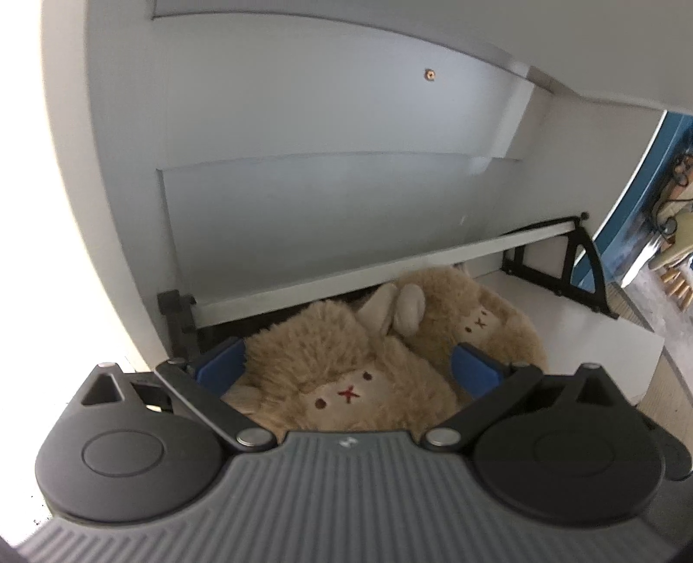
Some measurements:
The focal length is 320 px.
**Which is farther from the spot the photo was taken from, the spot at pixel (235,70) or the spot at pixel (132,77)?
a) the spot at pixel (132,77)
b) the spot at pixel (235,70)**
b)

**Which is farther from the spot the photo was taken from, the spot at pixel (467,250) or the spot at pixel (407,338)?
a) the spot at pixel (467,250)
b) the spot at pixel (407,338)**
a)

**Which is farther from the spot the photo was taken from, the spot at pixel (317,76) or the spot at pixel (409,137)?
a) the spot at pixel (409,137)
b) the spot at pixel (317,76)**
a)

